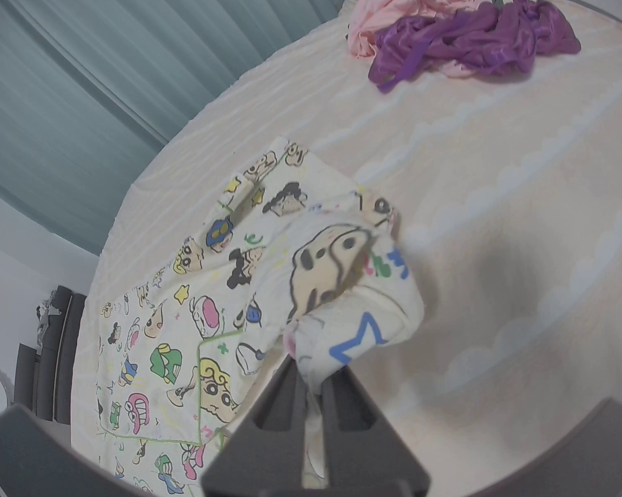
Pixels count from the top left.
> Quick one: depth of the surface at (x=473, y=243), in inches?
The camera is separated from the surface at (x=473, y=243) by 4.3 in.
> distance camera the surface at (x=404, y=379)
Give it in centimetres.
The camera sees the surface at (x=404, y=379) at a depth of 10.0 cm.
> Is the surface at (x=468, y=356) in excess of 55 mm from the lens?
yes
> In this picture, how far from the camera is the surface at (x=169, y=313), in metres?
From where the picture was taken, the surface at (x=169, y=313) is about 0.204 m away.
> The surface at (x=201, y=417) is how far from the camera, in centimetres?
Measured from the camera, the surface at (x=201, y=417) is 12.5 cm away.
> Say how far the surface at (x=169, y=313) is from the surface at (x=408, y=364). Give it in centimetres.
The surface at (x=169, y=313) and the surface at (x=408, y=364) sit about 23.3 cm from each other.
